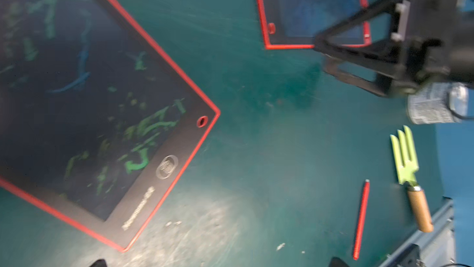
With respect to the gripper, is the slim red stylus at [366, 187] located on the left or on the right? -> Right, judging by the image.
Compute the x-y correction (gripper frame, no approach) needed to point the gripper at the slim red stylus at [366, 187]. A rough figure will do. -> It's 9 in to the right and 5 in down in the gripper's frame.
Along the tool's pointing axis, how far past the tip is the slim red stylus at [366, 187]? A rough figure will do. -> Around 8 in to go.
